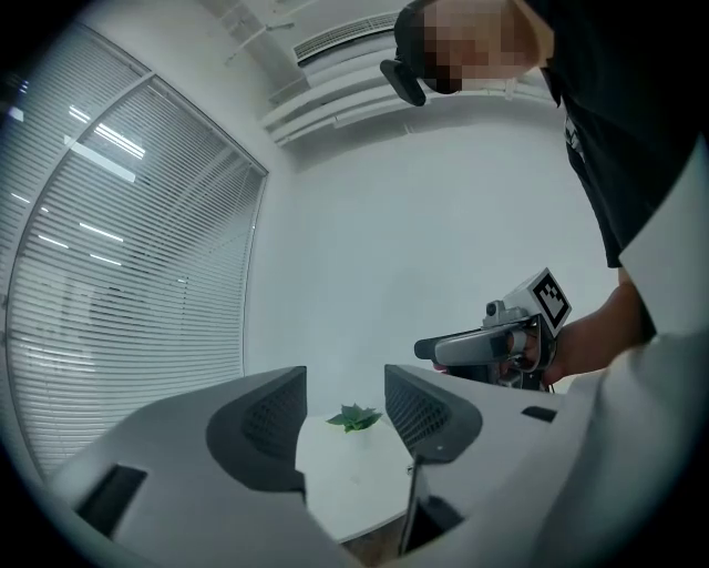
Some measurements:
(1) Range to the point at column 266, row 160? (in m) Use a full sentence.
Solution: Looking through the camera, the point at column 266, row 160 is about 1.118 m away.
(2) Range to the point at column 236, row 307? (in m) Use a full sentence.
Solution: Looking through the camera, the point at column 236, row 307 is about 0.852 m away.
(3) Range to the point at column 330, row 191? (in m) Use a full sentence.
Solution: Looking through the camera, the point at column 330, row 191 is about 1.223 m away.
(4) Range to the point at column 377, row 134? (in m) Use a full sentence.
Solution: Looking through the camera, the point at column 377, row 134 is about 1.236 m away.
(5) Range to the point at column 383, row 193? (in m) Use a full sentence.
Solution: Looking through the camera, the point at column 383, row 193 is about 1.047 m away.
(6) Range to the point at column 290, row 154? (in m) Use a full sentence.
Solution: Looking through the camera, the point at column 290, row 154 is about 1.427 m away.
